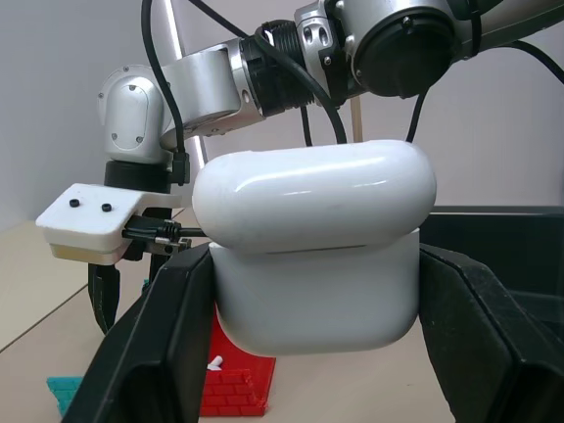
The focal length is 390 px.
What's the case's width in mm? Reply in plain English.
Answer: The breadth of the case is about 48mm.
the depth at the case in mm? Reply in plain English.
Answer: From the lens, the case is about 88mm away.
